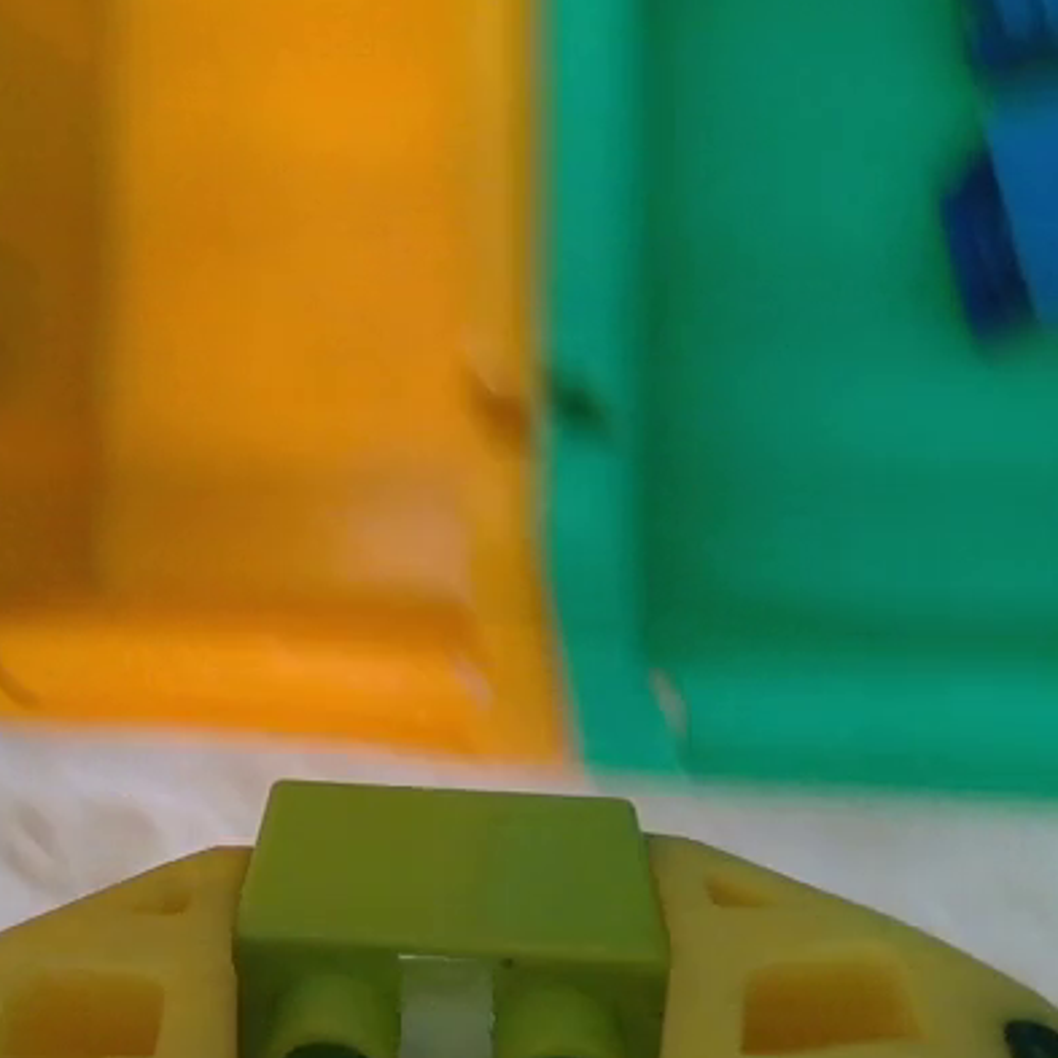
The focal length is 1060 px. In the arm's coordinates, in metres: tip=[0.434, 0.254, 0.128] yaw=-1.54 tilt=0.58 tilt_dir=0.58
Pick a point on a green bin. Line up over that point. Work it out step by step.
Green bin: at (795, 526)
Spot straight below the gripper: (554, 751)
Offset right in the image ≈ 0.037 m
Offset up in the image ≈ 0.035 m
Image right, in the arm's axes = (cos(yaw), sin(yaw)) = (cos(-1.54), sin(-1.54)) = (0.031, -1.000)
Image up, in the arm's axes = (-sin(yaw), cos(yaw)) = (1.000, 0.031)
Move = offset right · image right + offset up · image up = 0.037 · (0.031, -1.000) + 0.035 · (1.000, 0.031) = (0.036, -0.036) m
New position = tip + move = (0.434, 0.254) + (0.036, -0.036) = (0.470, 0.218) m
Distance to move = √(0.036² + (-0.036)²) = 0.051 m
Lined up already (within 0.02 m)? 0.051 ≥ 0.02, so no
